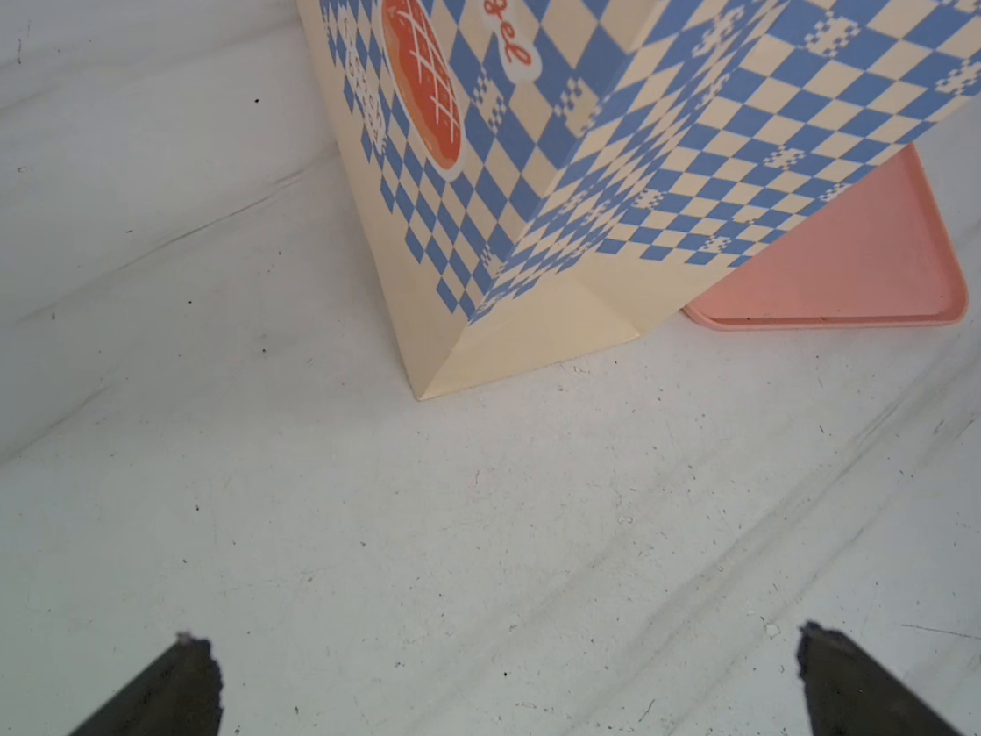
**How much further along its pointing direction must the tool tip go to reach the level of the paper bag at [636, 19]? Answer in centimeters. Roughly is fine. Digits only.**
5

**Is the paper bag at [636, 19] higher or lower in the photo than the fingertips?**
higher

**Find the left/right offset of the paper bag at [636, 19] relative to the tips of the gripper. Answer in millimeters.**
right 26

